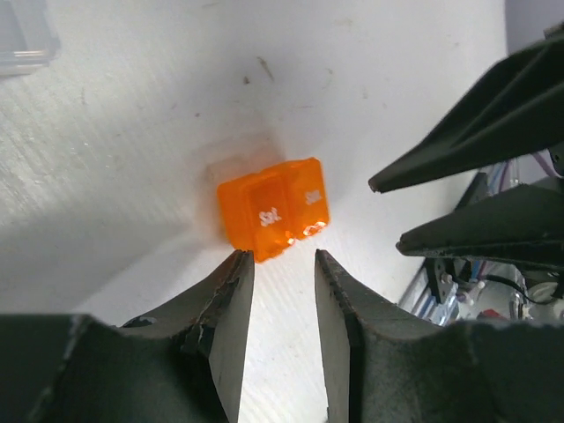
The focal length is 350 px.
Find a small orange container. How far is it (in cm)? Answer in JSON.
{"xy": [273, 207], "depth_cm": 16.6}
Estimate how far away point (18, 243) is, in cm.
11.5
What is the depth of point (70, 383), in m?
0.032
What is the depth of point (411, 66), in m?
0.301
